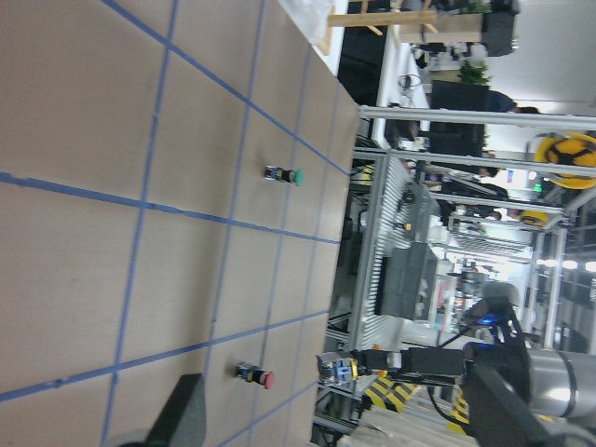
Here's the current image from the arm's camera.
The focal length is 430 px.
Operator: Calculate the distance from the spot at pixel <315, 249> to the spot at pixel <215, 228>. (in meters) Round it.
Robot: 0.54 meters
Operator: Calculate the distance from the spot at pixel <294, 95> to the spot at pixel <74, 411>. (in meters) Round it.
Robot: 0.77 meters
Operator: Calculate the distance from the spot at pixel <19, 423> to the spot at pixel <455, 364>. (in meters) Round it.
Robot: 0.53 meters
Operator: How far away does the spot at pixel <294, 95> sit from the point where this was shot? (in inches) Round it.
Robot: 40 inches
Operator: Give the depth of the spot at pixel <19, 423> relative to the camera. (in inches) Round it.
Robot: 20 inches
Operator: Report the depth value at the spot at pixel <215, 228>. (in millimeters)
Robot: 811 millimeters
